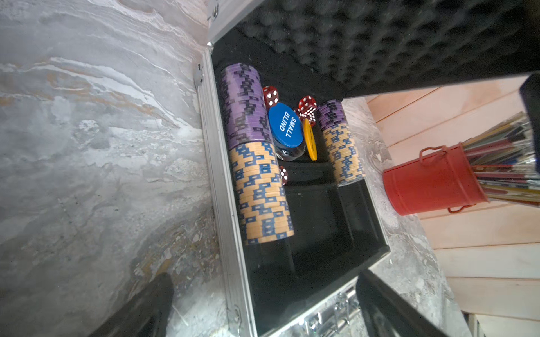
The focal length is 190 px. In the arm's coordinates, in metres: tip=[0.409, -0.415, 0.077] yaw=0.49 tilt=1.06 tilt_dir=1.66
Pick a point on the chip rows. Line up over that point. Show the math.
Chip rows: pixel (256, 163)
Spot straight below the gripper: (243, 279)
Error right in the image ≈ 0.000 m
Error up in the image ≈ 0.067 m
Image right, in the arm's axes = (cos(yaw), sin(yaw)) = (cos(0.49), sin(0.49)) = (0.882, 0.471)
Image up, in the arm's axes = (-sin(yaw), cos(yaw)) = (-0.471, 0.882)
Move = error right × image right + error up × image up = 0.000 × (0.882, 0.471) + 0.067 × (-0.471, 0.882) = (-0.032, 0.059) m
Target = tip + move = (0.409, -0.415) + (-0.032, 0.059) = (0.377, -0.356) m
Distance to move = √((-0.032)² + 0.059²) = 0.067 m
Lined up before the move (within 0.02 m)? 0.067 ≥ 0.02, so no
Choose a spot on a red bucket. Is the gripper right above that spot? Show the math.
Red bucket: pixel (432, 180)
Spot straight below the gripper: (243, 279)
Error right in the image ≈ 0.314 m
Error up in the image ≈ 0.126 m
Image right, in the arm's axes = (cos(yaw), sin(yaw)) = (cos(0.49), sin(0.49)) = (0.882, 0.471)
Image up, in the arm's axes = (-sin(yaw), cos(yaw)) = (-0.471, 0.882)
Move = error right × image right + error up × image up = 0.314 × (0.882, 0.471) + 0.126 × (-0.471, 0.882) = (0.218, 0.259) m
Target = tip + move = (0.409, -0.415) + (0.218, 0.259) = (0.627, -0.156) m
Distance to move = √(0.218² + 0.259²) = 0.339 m
Lined up (within 0.02 m)? 0.339 ≥ 0.02, so no
